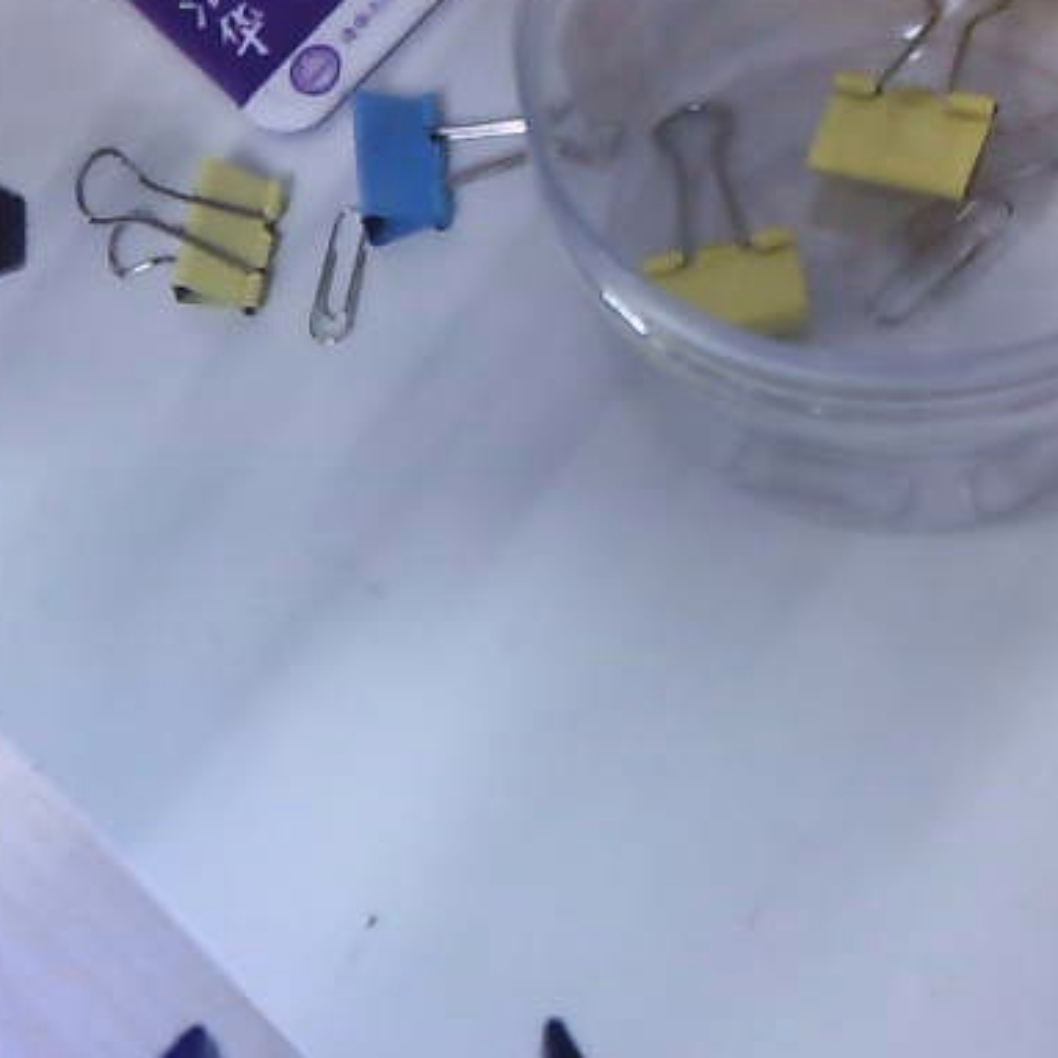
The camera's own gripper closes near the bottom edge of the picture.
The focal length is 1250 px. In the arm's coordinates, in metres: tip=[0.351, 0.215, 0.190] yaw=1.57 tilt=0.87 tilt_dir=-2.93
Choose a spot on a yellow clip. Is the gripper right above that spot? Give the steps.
Yellow clip: pixel (910, 139)
Where the gripper would land: (615, 986)
Offset right in the image ≈ 0.051 m
Offset up in the image ≈ 0.129 m
Image right, in the arm's axes = (cos(yaw), sin(yaw)) = (cos(1.57), sin(1.57)) = (0.001, 1.000)
Image up, in the arm's axes = (-sin(yaw), cos(yaw)) = (-1.000, 0.001)
Move = offset right * image right + offset up * image up = 0.051 * (0.001, 1.000) + 0.129 * (-1.000, 0.001) = (-0.129, 0.051) m
Goal = tip + move = (0.351, 0.215) + (-0.129, 0.051) = (0.222, 0.266) m
Distance to move = sqrt((-0.129)^2 + 0.051^2) = 0.139 m
Lined up (within 0.02 m)? 0.139 >= 0.02, so no
